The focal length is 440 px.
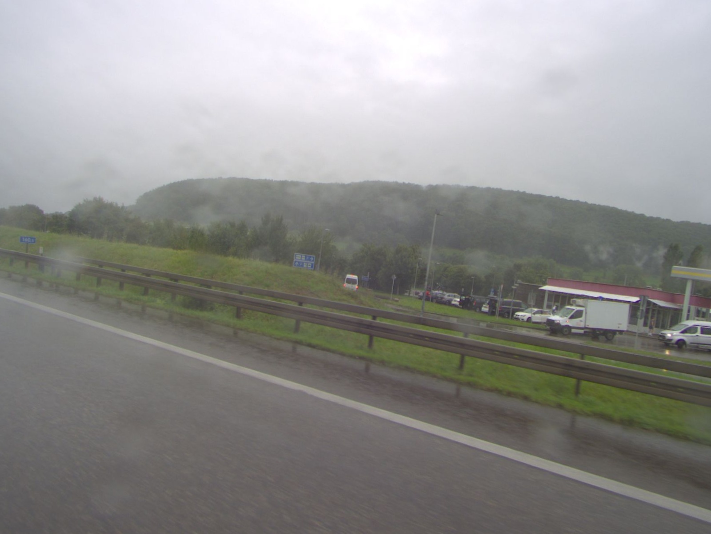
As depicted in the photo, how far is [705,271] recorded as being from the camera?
43.6 m

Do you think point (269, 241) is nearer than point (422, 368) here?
No

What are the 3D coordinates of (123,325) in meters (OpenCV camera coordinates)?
(-4.47, 1.08, 8.43)

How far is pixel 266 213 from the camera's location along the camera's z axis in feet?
204

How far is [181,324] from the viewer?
39.6ft

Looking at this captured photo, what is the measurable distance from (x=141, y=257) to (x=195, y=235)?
123 ft

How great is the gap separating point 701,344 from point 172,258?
1541 inches

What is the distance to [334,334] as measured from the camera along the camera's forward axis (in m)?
11.8

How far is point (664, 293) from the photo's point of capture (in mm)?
45911

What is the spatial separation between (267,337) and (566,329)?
31.2 meters

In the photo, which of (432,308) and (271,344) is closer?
(271,344)

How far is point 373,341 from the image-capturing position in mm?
9281

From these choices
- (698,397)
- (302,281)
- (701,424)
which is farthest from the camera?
(302,281)

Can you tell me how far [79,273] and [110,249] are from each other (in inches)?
226

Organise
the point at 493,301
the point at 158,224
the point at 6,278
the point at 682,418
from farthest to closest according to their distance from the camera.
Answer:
the point at 158,224 → the point at 493,301 → the point at 6,278 → the point at 682,418

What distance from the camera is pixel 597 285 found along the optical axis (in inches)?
1956

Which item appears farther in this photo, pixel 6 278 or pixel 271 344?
pixel 6 278

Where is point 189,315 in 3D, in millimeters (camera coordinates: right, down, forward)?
(-4233, 1182, 11151)

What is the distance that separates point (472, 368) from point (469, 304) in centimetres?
4284

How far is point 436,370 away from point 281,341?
3.50m

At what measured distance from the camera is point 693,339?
114 feet

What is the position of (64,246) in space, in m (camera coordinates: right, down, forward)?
(-14.77, -1.01, 22.26)

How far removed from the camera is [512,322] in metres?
38.3
